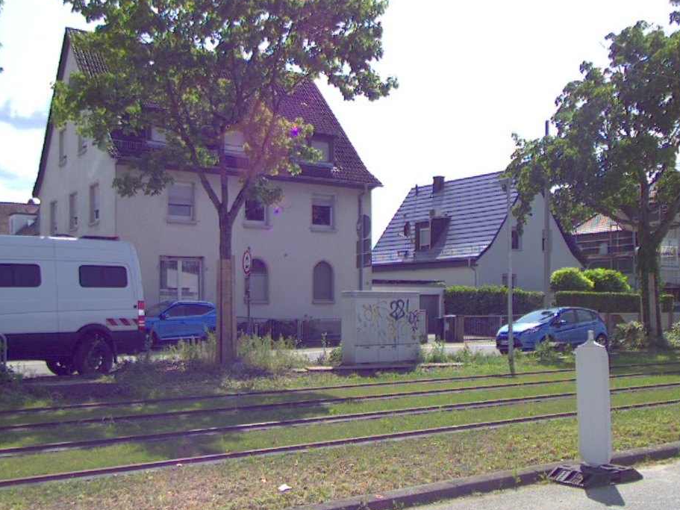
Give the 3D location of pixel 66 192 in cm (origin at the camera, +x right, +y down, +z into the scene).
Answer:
(-1159, -256, 3016)

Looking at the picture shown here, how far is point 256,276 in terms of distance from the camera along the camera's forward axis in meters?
29.9

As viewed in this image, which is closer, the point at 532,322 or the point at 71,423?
the point at 71,423

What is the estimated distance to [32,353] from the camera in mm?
13312

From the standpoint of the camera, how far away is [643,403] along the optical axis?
11510 mm

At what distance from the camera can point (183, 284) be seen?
28.2 metres

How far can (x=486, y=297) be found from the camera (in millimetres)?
36872

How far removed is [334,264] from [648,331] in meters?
12.5

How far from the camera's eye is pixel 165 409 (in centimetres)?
1108

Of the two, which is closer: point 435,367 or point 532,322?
point 435,367

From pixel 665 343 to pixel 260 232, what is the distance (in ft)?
49.1

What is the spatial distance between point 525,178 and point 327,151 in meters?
11.4

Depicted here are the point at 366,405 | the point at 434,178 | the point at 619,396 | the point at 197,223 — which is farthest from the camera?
the point at 434,178

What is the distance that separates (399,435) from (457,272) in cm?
3370

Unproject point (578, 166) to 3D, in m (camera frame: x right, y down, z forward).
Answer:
(7.01, -2.49, 23.04)

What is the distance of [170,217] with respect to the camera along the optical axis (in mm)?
27666

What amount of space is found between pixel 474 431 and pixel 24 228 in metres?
54.8

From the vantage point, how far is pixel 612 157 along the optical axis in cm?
2290

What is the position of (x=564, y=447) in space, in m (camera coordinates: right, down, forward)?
(2.31, 1.93, 7.88)

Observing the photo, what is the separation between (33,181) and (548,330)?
24017 millimetres

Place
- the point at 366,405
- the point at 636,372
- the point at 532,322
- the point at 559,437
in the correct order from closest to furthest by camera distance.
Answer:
1. the point at 559,437
2. the point at 366,405
3. the point at 636,372
4. the point at 532,322

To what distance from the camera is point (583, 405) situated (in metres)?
6.97

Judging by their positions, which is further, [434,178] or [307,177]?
[434,178]
